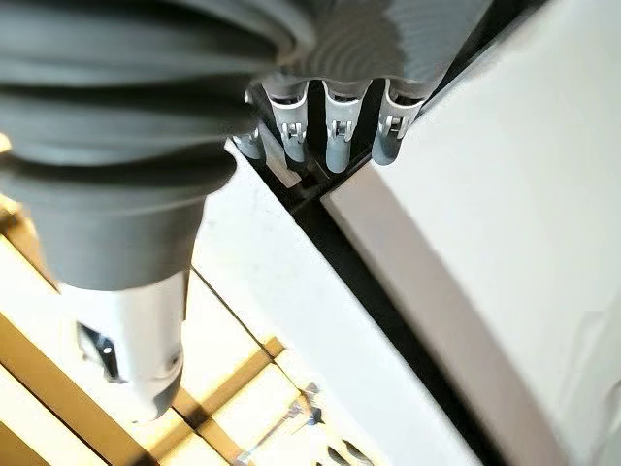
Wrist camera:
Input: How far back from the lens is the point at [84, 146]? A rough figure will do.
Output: I'd say 6 cm.
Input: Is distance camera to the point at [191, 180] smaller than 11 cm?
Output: yes
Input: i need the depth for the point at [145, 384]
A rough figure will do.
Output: About 14 cm from the camera.
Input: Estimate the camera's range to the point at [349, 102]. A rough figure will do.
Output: I'd estimate 15 cm.
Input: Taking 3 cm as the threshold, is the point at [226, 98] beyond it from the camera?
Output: yes
